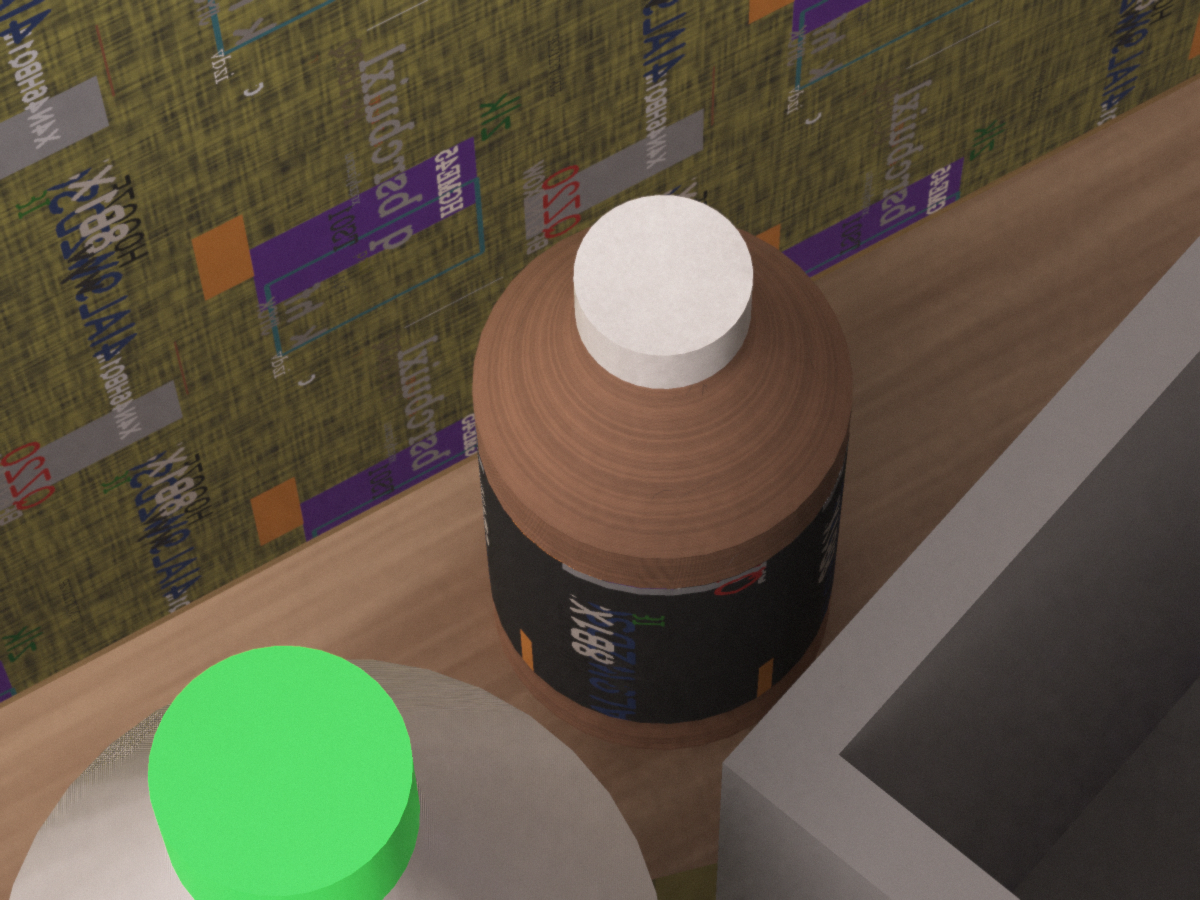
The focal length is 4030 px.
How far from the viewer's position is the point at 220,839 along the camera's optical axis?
0.452m

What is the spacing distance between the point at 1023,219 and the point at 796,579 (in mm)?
133

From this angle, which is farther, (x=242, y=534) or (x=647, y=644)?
(x=242, y=534)

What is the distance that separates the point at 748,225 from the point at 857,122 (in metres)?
0.047

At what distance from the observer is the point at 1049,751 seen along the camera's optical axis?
69.8 centimetres

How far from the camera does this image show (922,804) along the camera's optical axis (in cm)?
63.0

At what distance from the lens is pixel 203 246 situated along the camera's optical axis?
3.399 feet

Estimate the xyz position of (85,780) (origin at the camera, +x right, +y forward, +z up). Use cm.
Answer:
(-6.8, 53.2, -4.4)

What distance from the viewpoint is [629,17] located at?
3.459 ft

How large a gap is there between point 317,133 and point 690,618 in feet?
1.068

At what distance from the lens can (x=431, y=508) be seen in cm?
80.8

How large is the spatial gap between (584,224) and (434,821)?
2.208 ft

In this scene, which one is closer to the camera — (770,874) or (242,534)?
(770,874)

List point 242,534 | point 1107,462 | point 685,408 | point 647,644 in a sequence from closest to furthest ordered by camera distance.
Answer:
point 1107,462 → point 685,408 → point 647,644 → point 242,534

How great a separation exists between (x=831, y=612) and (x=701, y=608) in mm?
82

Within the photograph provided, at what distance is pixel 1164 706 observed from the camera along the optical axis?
77.5 centimetres

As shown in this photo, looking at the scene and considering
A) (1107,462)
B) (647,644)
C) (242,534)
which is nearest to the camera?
(1107,462)

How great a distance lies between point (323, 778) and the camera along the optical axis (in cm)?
45.5

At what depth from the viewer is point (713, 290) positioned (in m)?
0.672

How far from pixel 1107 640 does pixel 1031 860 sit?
102mm

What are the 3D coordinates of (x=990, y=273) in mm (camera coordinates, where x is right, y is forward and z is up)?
(80, 828, 36)

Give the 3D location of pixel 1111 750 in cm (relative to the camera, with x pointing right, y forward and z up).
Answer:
(9.6, 75.6, -5.6)
